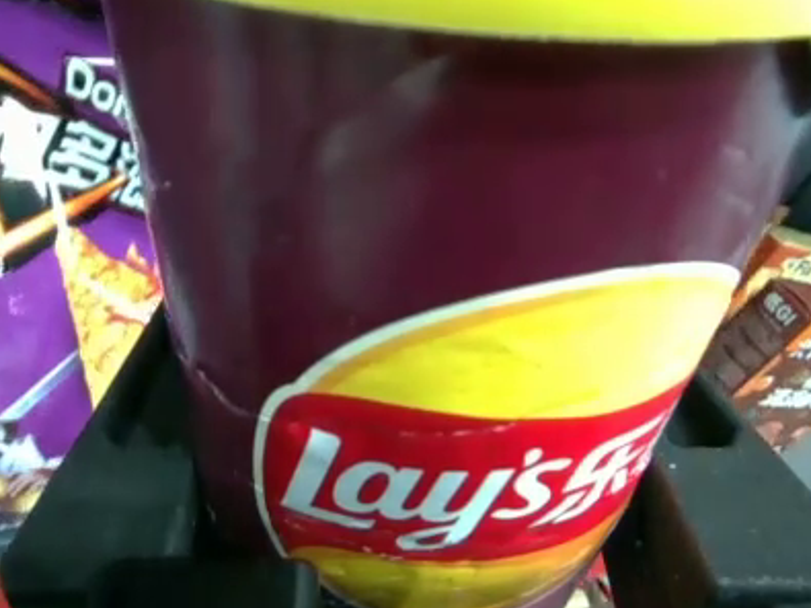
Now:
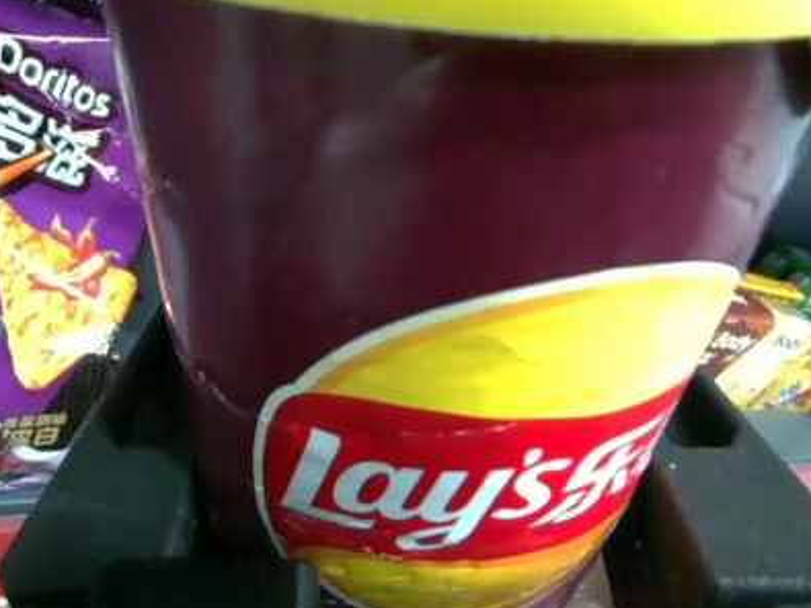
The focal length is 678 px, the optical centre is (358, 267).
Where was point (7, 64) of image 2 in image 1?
[79, 90]
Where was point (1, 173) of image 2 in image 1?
[75, 202]
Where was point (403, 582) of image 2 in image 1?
moved
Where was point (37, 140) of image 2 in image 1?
[111, 166]
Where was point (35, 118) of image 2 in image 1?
[109, 143]
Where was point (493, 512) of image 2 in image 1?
on the gripper
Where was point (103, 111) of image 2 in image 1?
hidden
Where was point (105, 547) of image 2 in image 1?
on the gripper
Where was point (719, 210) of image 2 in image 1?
on the gripper
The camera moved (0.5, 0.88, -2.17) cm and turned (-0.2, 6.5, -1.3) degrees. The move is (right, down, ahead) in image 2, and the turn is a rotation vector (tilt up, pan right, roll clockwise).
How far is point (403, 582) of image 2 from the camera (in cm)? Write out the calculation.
Match in image 1: it moved, so can't triangulate
Estimated depth ~ 7.5 cm
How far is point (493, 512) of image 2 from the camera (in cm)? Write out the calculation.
Match in image 1: it moves with the camera, so can't triangulate
Estimated depth ~ 6.9 cm
